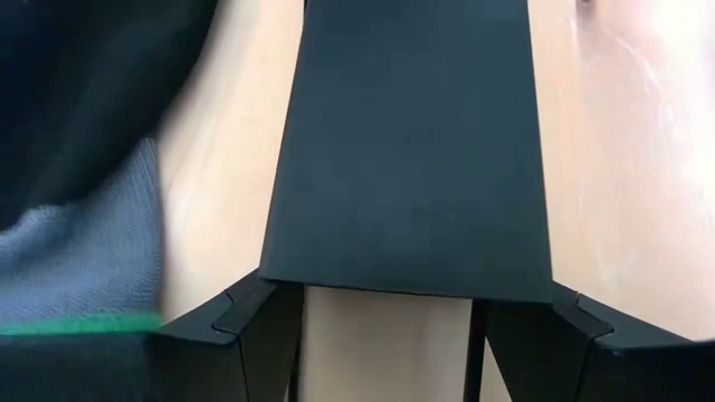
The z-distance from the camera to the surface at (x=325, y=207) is 2.9in.
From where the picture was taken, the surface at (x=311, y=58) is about 3.4in away.
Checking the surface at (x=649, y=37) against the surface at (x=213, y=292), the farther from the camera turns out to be the surface at (x=649, y=37).
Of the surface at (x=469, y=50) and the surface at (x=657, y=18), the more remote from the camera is the surface at (x=657, y=18).
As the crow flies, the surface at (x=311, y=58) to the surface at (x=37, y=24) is 4.2in.
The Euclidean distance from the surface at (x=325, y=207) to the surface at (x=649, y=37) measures 6.1in.
